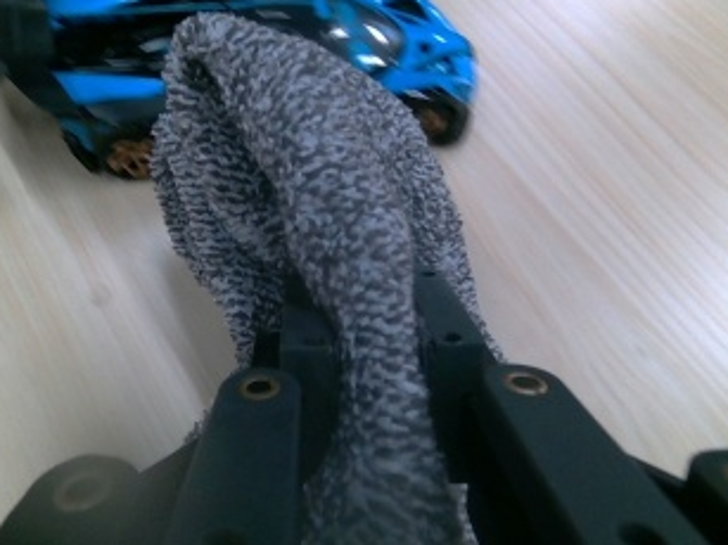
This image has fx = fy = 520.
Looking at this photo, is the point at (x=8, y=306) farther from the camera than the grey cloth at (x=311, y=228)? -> Yes
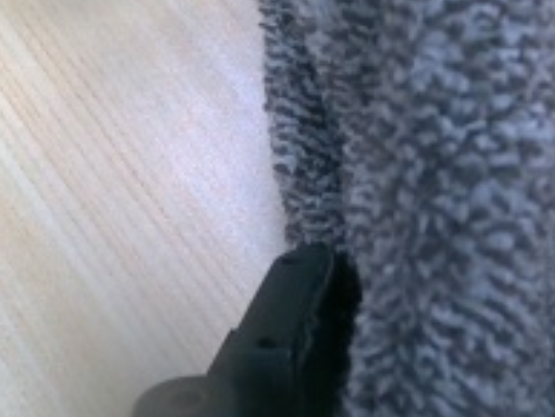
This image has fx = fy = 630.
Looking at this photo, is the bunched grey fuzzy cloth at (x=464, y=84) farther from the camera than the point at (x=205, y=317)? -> No
